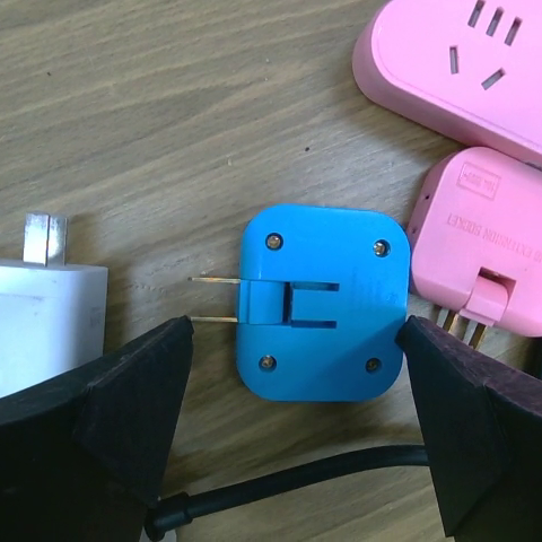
1. To push the adapter at (505,236) toward the blue plug at (324,271), should I put my hand on the right or left side of the adapter at (505,236), as seen from the camera?
right
2. Facing the camera, which way do I nudge the adapter at (505,236) so it gets nearer the blue plug at (324,271), my left or right?
right
